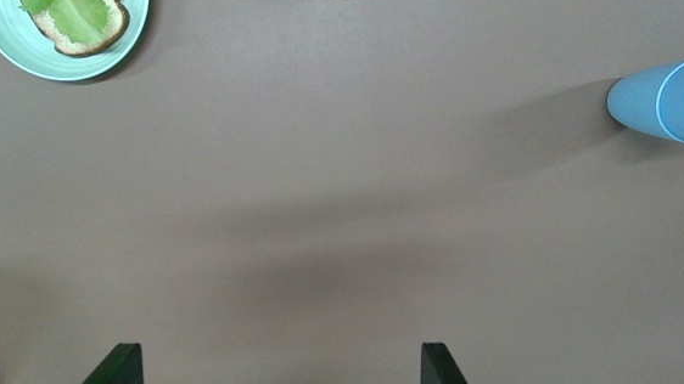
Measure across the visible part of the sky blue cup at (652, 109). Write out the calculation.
Physical size ≈ 6.3 cm
Edges: (652, 68), (652, 134)
Size in the image = 134 - 68 = 66 px
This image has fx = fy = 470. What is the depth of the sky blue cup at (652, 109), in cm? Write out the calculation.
Depth = focal length · physical size / size in the image = 470 · 6.3 / 66 = 44.9 cm
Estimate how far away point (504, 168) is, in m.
0.546
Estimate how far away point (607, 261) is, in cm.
56.0
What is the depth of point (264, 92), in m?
0.543
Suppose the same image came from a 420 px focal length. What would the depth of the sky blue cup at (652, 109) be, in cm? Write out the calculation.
Depth = focal length · physical size / size in the image = 420 · 6.3 / 66 = 40.1 cm
